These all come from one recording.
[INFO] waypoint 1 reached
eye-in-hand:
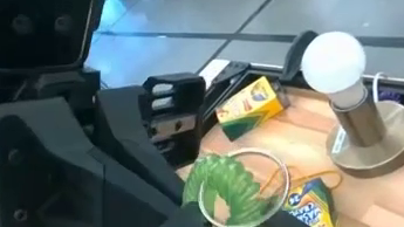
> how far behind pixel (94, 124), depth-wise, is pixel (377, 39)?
Around 1.84 m
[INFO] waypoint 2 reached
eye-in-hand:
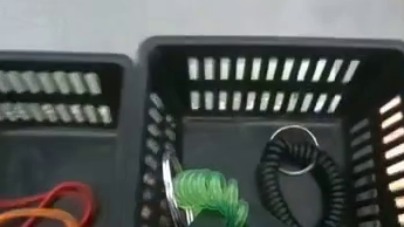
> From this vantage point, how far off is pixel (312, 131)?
Around 0.19 m
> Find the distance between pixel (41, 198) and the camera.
Around 0.18 m
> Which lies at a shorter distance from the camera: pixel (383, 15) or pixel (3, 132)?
Pixel (3, 132)
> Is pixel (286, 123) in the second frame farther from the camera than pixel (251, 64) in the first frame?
No
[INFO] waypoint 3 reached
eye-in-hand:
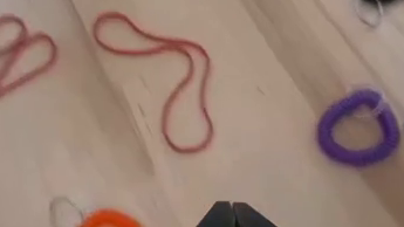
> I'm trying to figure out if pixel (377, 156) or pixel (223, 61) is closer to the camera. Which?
Pixel (377, 156)
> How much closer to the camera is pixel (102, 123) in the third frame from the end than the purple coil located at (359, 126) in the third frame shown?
0.09 m
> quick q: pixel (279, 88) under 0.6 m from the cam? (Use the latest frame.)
Yes
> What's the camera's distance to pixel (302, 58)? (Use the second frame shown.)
Around 0.16 m
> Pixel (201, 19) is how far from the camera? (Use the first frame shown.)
Around 3.90 m
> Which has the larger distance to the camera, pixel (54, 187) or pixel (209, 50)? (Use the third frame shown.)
Pixel (209, 50)
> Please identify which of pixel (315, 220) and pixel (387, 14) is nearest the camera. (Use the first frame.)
Pixel (315, 220)
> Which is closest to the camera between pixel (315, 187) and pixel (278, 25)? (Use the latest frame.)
Pixel (315, 187)
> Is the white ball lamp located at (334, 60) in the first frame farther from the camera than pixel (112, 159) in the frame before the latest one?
Yes
